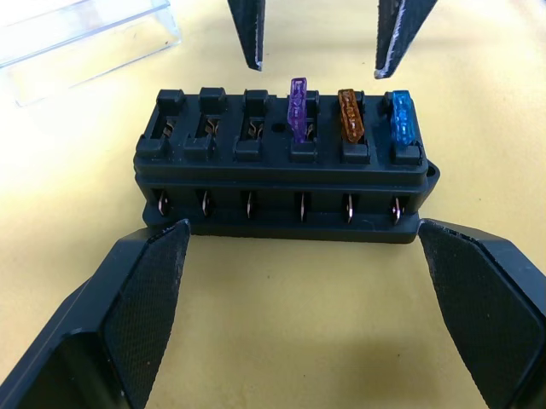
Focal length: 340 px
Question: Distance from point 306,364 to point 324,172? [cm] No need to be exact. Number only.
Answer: 6

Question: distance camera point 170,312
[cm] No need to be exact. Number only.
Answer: 8

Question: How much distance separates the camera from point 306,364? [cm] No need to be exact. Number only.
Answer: 9

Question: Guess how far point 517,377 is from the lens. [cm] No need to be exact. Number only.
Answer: 6

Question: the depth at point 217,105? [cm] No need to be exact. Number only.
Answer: 11

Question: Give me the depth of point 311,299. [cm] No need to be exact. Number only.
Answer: 11

